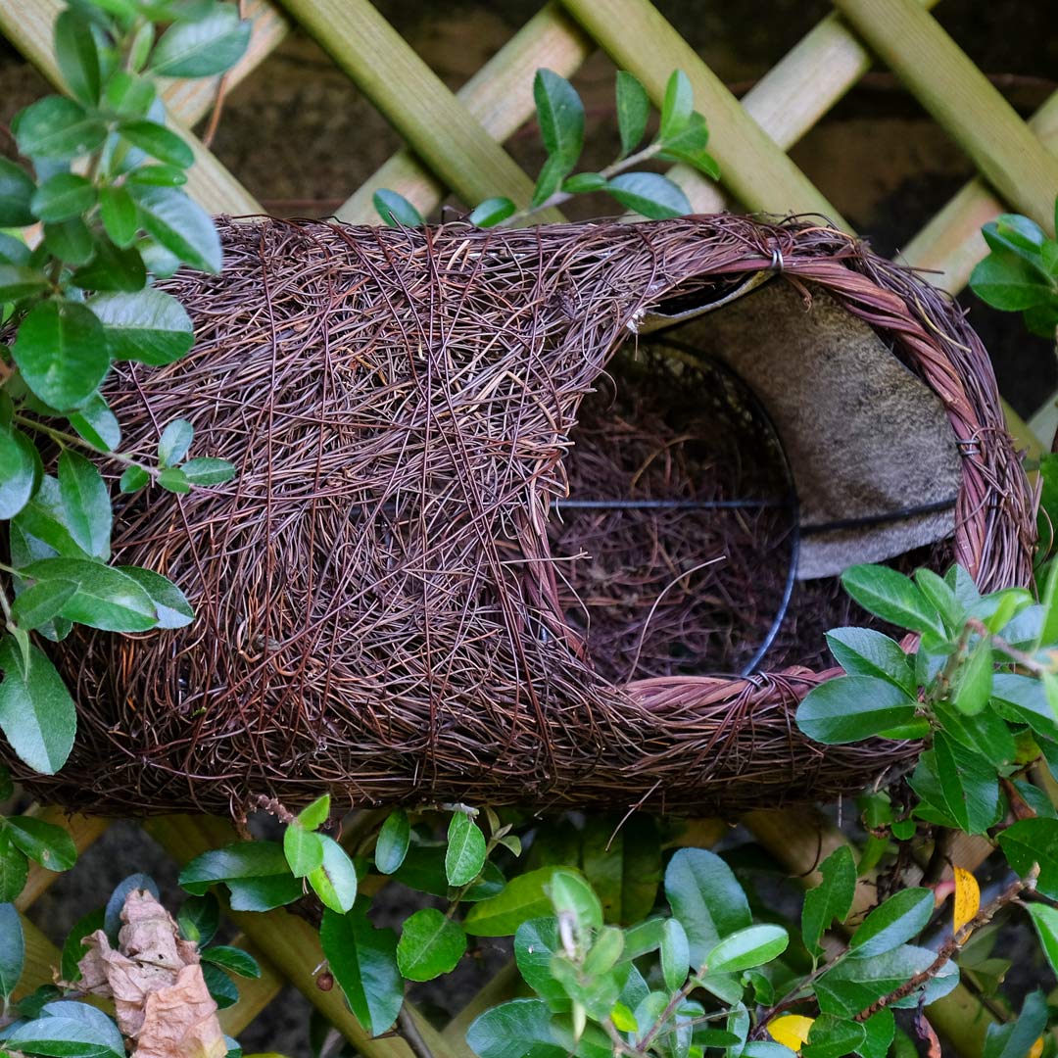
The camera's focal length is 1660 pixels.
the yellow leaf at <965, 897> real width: 8 millimetres.
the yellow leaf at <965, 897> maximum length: 21 millimetres.
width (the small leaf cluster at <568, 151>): 47 millimetres.
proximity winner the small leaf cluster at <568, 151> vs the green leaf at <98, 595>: The green leaf.
